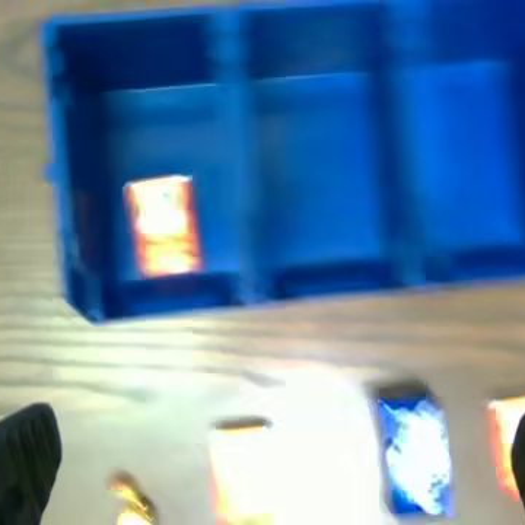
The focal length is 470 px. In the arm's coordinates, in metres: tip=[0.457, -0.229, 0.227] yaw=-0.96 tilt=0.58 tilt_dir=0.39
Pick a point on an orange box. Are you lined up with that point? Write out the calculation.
Orange box: pixel (161, 197)
Spot straight below the gripper: (248, 346)
Offset right in the picture ≈ -0.061 m
Offset up in the picture ≈ 0.096 m
Picture right, in the arm's axes = (cos(yaw), sin(yaw)) = (cos(-0.96), sin(-0.96)) = (0.574, -0.819)
Picture up, in the arm's axes = (-sin(yaw), cos(yaw)) = (0.819, 0.574)
Move = offset right · picture right + offset up · picture up = -0.061 · (0.574, -0.819) + 0.096 · (0.819, 0.574) = (0.044, 0.105) m
Goal = tip + move = (0.457, -0.229) + (0.044, 0.105) = (0.501, -0.124) m
Distance to move = √(0.044² + 0.105²) = 0.114 m
Lined up (within 0.02 m)? 0.114 ≥ 0.02, so no
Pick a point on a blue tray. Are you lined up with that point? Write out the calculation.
Blue tray: pixel (362, 136)
Spot straight below the gripper: (248, 346)
Offset right in the picture ≈ 0.076 m
Offset up in the picture ≈ 0.151 m
Picture right, in the arm's axes = (cos(yaw), sin(yaw)) = (cos(-0.96), sin(-0.96)) = (0.574, -0.819)
Picture up, in the arm's axes = (-sin(yaw), cos(yaw)) = (0.819, 0.574)
Move = offset right · picture right + offset up · picture up = 0.076 · (0.574, -0.819) + 0.151 · (0.819, 0.574) = (0.167, 0.024) m
Goal = tip + move = (0.457, -0.229) + (0.167, 0.024) = (0.624, -0.205) m
Distance to move = √(0.167² + 0.024²) = 0.169 m
Lined up (within 0.02 m)? 0.169 ≥ 0.02, so no
